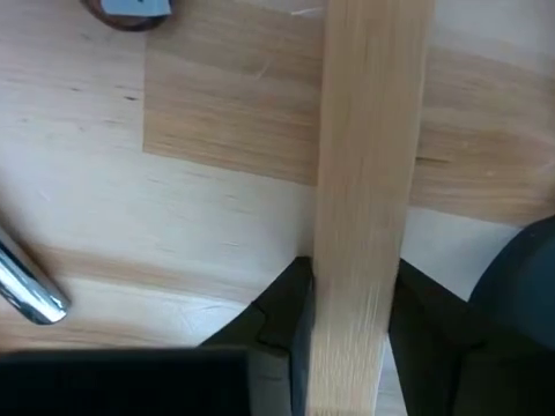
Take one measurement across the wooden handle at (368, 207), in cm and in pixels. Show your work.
Actual span ≈ 2.1 cm
Edge pixels: (317, 202), (405, 211)
Apparent span = √((405 − 317)² + (211 − 202)²) = 88 px
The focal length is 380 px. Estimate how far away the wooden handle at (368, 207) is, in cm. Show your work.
Distance from the camera = focal length × actual span / apparent span = 380 × 2.1 / 88 = 9.1 cm
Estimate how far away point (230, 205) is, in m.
0.098
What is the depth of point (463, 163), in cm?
9.4
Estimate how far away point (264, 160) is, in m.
0.092
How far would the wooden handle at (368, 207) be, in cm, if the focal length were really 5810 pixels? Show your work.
Distance from the camera = focal length × actual span / apparent span = 5810 × 2.1 / 88 = 138.6 cm
